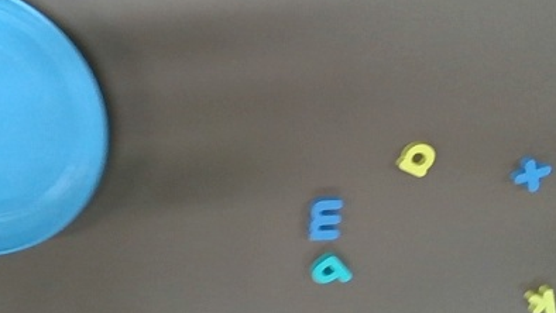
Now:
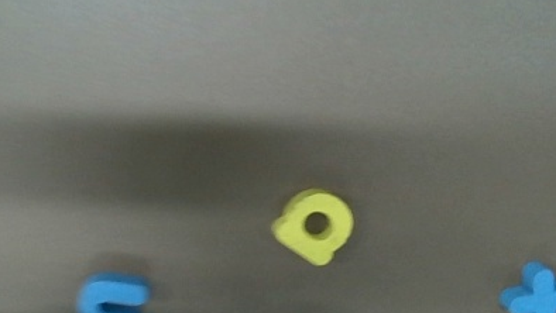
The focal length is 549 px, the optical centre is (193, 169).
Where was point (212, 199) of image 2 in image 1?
[367, 155]
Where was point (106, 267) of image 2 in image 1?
[321, 194]
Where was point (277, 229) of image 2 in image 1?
[399, 163]
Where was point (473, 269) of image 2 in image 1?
[495, 165]
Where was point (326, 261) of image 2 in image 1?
[424, 174]
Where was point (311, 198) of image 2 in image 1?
[414, 147]
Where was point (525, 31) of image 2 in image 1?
[509, 52]
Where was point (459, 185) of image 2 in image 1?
[484, 127]
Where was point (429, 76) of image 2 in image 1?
[465, 81]
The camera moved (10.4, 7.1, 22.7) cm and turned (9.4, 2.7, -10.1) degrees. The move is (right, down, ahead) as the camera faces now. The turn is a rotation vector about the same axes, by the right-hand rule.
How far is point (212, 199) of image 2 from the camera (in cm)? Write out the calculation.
Match in image 1: (367, 155)
Lens distortion: small
Corrected for the turn = (367, 155) rotated by (-9.4, -2.7, 10.1) degrees = (333, 273)
Disparity in x = 333 - 212 = 121 px
Pixels from centre = 333 - 193 = 140 px
Depth = (focal length * move right - pixels from centre * move ahead) / disparity = (549 * 10.4 - 140 * 22.7) / 121 = (5709.6 - 3178) / 121 = 2531.6 / 121 = 20.9 cm
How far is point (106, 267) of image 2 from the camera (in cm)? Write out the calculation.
Match in image 1: (321, 194)
Lens distortion: small
Corrected for the turn = (321, 194) rotated by (-9.4, -2.7, 10.1) degrees = (282, 305)
Disparity in x = 282 - 106 = 176 px
Pixels from centre = 282 - 193 = 89 px
Depth = (focal length * move right - pixels from centre * move ahead) / disparity = (549 * 10.4 - 89 * 22.7) / 176 = (5709.6 - 2020.3) / 176 = 3689.3 / 176 = 21.0 cm
